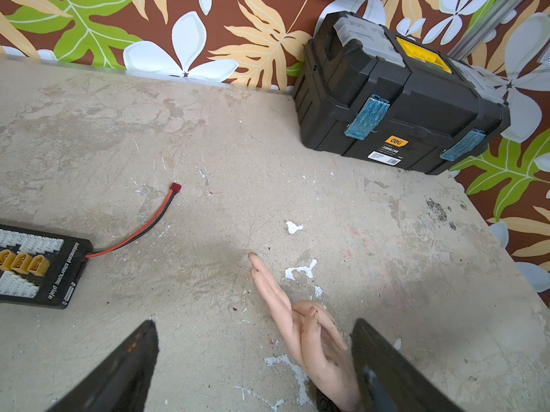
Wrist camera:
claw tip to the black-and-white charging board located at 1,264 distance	0.282 m
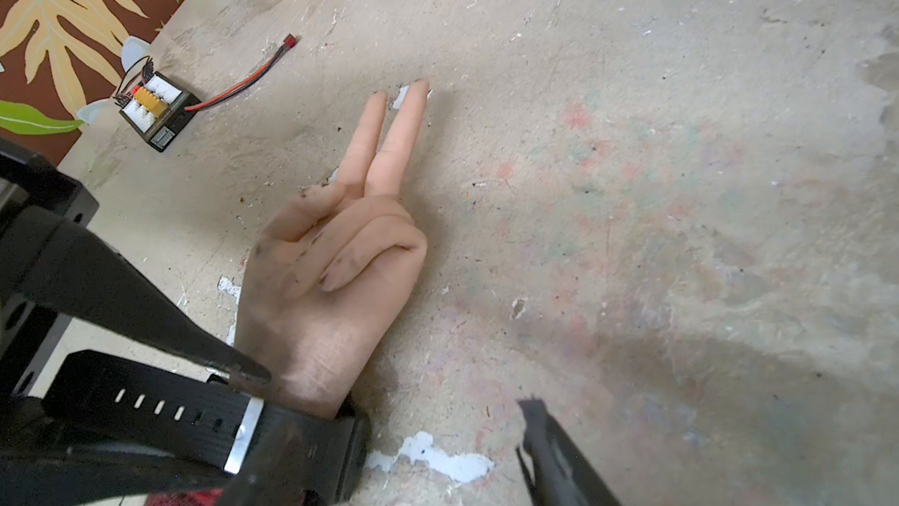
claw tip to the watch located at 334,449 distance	0.080 m
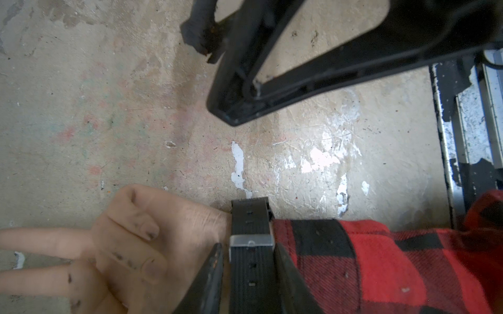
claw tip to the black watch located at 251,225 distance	0.014 m
